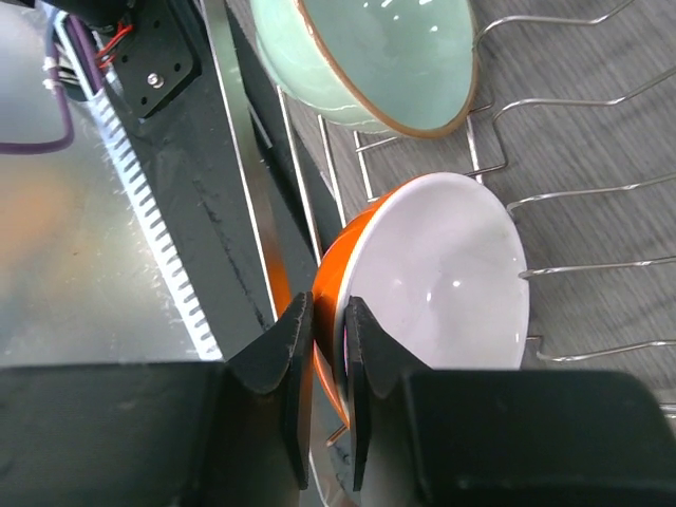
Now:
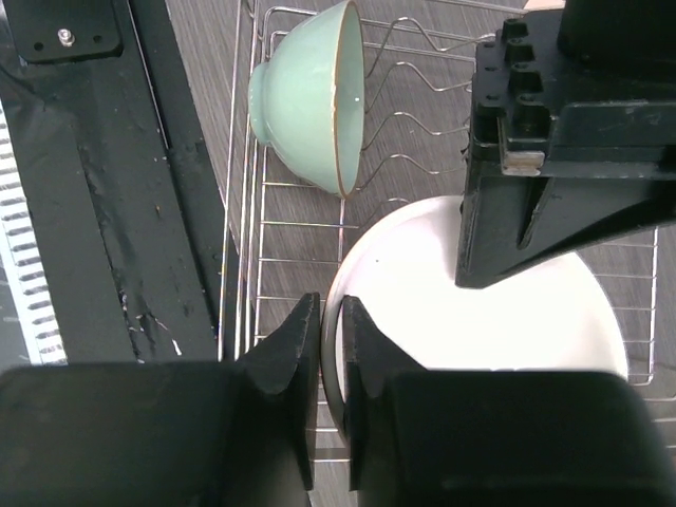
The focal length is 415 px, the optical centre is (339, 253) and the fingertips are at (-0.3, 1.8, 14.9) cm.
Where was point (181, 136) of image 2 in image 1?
[278, 128]
